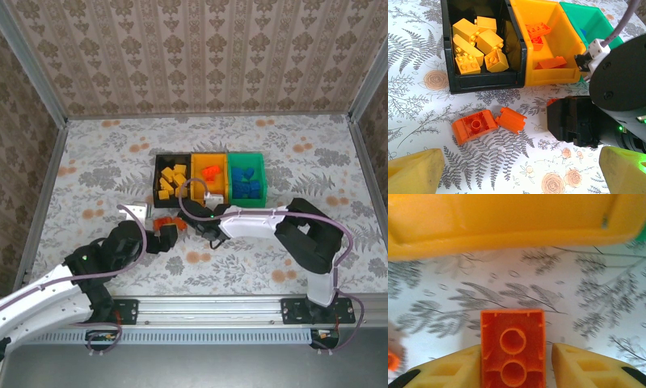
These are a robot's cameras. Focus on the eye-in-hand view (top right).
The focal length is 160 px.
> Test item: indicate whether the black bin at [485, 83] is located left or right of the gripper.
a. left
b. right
a
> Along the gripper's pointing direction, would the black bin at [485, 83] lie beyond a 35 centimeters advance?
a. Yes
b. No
b
